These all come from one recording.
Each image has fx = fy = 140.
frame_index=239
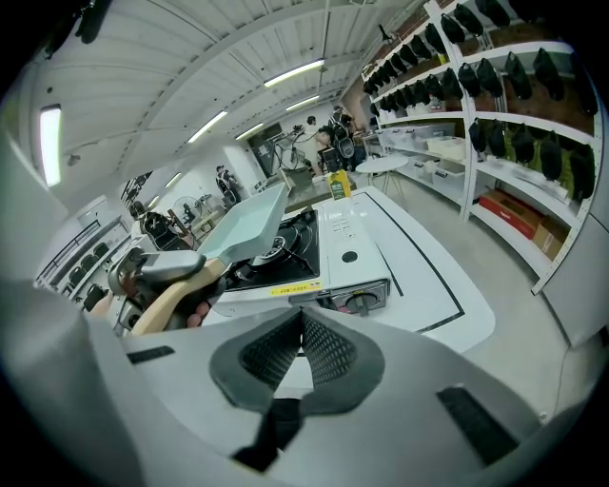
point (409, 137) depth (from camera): 141.3 centimeters
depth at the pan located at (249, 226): 29.3 centimeters
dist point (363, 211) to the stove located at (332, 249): 27.8 centimeters
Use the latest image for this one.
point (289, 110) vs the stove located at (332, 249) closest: the stove located at (332, 249)
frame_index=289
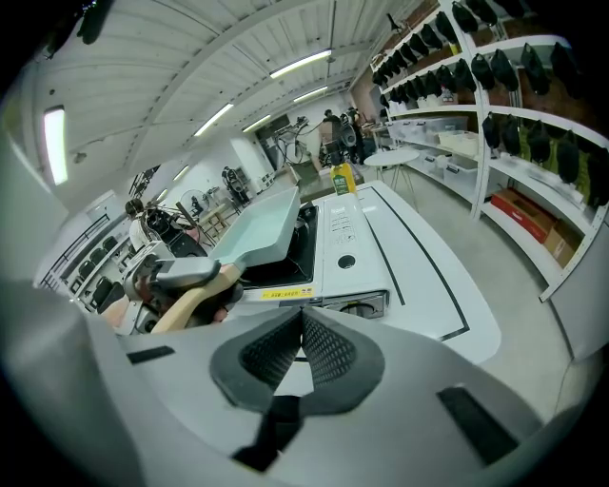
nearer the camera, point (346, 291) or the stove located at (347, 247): point (346, 291)
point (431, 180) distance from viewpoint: 163.5 centimeters
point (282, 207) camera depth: 34.3 centimeters
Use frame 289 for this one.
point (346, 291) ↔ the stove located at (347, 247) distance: 7.0 centimeters
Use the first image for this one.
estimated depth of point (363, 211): 44.3 centimeters
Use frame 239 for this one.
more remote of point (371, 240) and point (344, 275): point (371, 240)
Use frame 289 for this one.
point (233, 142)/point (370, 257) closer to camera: point (370, 257)
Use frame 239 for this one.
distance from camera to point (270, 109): 370.7 centimeters
